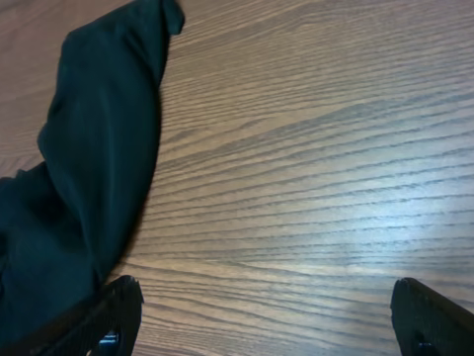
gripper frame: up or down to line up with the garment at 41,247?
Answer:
down
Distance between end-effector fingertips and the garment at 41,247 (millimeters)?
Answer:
~295 millimeters
